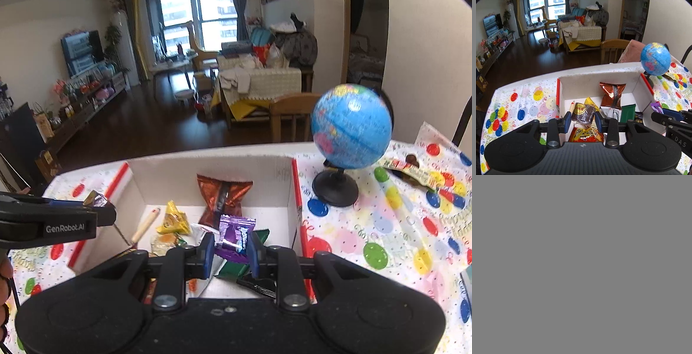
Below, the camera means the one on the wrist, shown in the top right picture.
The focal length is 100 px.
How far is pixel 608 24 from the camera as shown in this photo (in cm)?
165.4

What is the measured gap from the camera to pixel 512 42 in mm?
3083

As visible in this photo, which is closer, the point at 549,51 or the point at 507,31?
the point at 549,51

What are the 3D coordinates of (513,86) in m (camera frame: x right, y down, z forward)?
(-0.352, -0.015, 0.420)

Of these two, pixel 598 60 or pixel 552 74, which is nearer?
pixel 552 74

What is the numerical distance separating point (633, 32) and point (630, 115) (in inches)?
136.79

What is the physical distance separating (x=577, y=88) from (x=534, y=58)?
2148 mm

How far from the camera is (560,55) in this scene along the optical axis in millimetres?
2053

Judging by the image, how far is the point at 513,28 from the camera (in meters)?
2.878

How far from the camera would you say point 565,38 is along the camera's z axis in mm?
1632

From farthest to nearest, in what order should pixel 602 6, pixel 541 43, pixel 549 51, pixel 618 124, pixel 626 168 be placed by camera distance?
pixel 541 43, pixel 549 51, pixel 602 6, pixel 618 124, pixel 626 168

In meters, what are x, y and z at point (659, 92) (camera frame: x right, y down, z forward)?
(0.368, 0.013, 0.384)

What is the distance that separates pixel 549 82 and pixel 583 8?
342.8 cm

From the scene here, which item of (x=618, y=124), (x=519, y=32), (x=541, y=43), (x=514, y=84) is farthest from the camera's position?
(x=519, y=32)

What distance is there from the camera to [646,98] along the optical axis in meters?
0.284

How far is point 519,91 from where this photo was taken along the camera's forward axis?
0.399 m

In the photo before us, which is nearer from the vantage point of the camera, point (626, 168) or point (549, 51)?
point (626, 168)

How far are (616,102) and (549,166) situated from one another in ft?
0.969

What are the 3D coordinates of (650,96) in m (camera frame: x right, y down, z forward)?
(0.211, 0.023, 0.261)

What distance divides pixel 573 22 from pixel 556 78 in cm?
205.8

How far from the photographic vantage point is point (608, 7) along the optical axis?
1372mm

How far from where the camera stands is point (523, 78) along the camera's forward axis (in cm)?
160.5

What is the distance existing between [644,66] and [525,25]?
4.988 meters
